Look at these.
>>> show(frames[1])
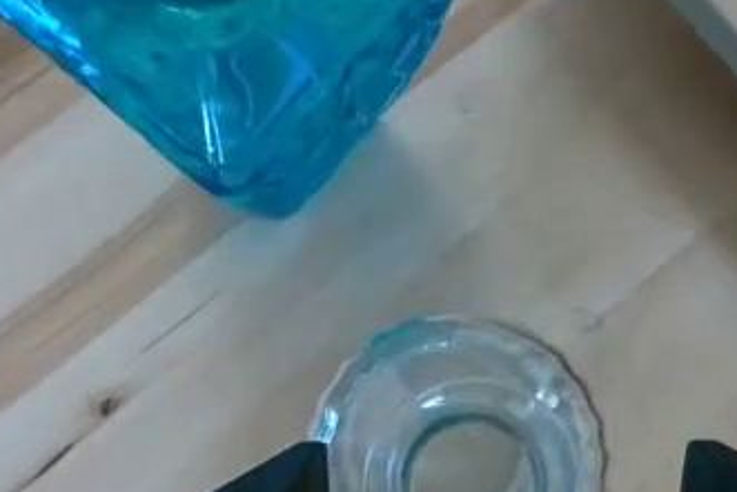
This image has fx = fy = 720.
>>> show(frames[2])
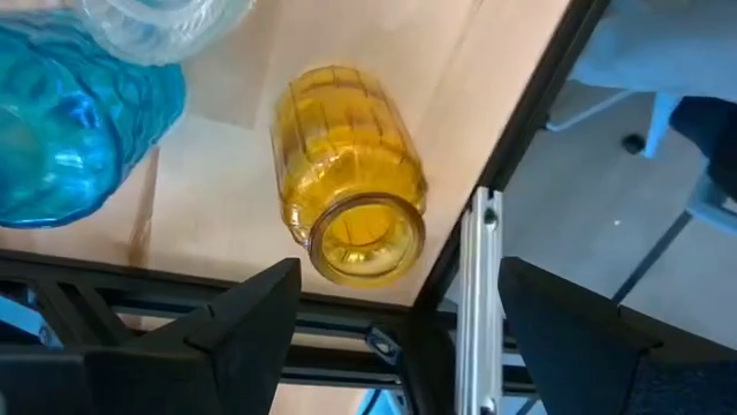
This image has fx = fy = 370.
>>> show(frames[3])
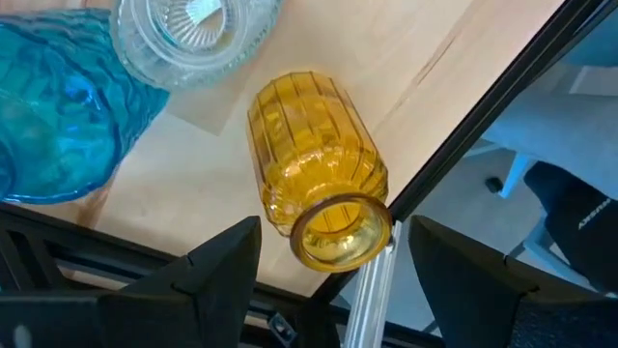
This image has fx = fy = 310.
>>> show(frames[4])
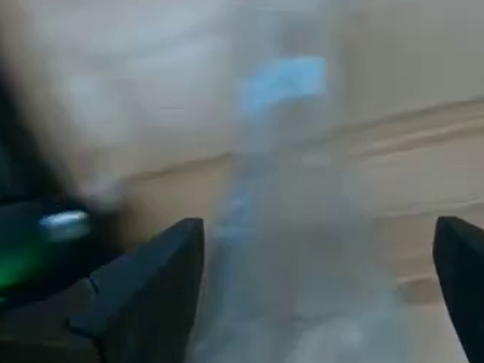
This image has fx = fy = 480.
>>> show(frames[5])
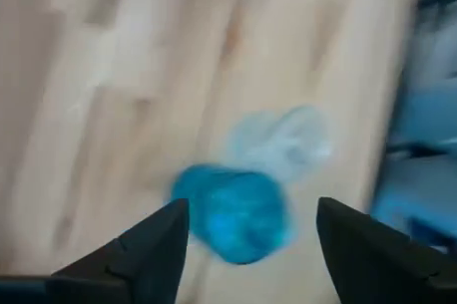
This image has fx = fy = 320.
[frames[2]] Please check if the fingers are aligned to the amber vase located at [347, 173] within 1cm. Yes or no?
no
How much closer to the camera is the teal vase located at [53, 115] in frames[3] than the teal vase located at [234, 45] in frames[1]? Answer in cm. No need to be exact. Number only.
3
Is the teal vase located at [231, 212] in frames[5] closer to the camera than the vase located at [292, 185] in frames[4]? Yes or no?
no
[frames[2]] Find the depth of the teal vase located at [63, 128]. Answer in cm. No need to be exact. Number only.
11
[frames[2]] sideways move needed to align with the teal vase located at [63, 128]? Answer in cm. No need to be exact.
10 left
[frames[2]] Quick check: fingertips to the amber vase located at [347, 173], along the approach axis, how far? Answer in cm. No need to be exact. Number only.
2
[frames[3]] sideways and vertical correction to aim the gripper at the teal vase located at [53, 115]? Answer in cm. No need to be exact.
9 left, then 4 up
